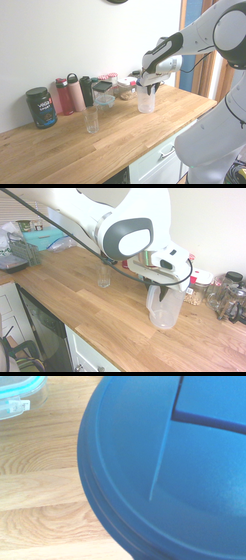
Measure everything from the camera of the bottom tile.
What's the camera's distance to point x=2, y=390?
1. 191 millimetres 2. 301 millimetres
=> 2. 301 millimetres
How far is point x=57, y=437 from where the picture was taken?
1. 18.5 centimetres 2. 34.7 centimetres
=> 2. 34.7 centimetres
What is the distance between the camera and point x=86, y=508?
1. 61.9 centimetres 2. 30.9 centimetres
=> 2. 30.9 centimetres
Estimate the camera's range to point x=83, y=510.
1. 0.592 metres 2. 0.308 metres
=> 2. 0.308 metres
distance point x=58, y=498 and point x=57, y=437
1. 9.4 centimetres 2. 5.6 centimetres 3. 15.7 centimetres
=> 1. 9.4 centimetres
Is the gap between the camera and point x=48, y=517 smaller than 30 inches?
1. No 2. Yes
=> 2. Yes
